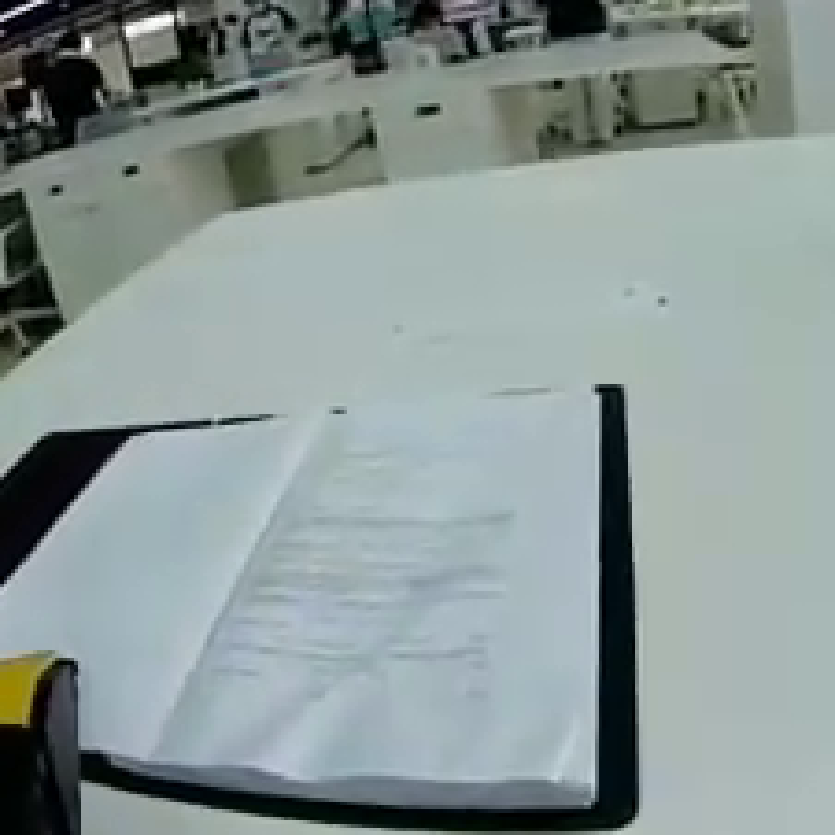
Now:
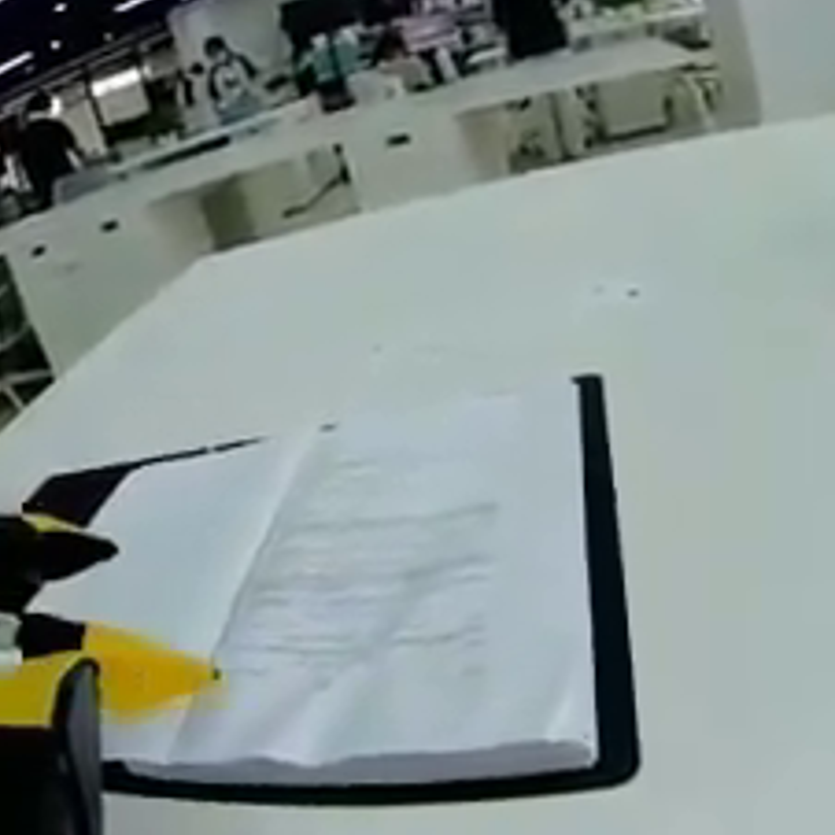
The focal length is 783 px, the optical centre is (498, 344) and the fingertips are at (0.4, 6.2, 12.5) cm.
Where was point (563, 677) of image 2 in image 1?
[567, 713]
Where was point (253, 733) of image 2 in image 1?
[243, 739]
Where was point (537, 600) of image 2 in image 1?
[546, 624]
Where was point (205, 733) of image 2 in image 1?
[192, 733]
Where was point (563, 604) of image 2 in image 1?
[571, 632]
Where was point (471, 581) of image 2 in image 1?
[479, 597]
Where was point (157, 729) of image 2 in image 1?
[141, 724]
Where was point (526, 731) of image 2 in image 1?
[527, 767]
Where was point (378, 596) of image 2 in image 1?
[382, 603]
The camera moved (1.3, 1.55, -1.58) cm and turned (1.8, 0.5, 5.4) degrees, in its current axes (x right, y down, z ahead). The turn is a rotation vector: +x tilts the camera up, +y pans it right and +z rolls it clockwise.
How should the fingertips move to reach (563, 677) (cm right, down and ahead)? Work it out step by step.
Match in image 1: (567, 713)
Lens distortion: too large to triangulate
Depth ≈ 28.5 cm
Right of the camera ≈ 2.5 cm
Down from the camera ≈ 13.0 cm
Offset = (right, down, depth) − fingertips = (2.5, 13.0, 28.5) − (0.4, 6.2, 12.5) = (2.1, 6.8, 16.0) cm
Between the fingers? no
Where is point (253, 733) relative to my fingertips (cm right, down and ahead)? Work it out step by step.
Match in image 1: (243, 739)
Lens distortion: too large to triangulate
Depth ≈ 29.0 cm
Right of the camera ≈ -10.4 cm
Down from the camera ≈ 16.5 cm
Offset = (right, down, depth) − fingertips = (-10.4, 16.5, 29.0) − (0.4, 6.2, 12.5) = (-10.8, 10.3, 16.5) cm
Between the fingers? no
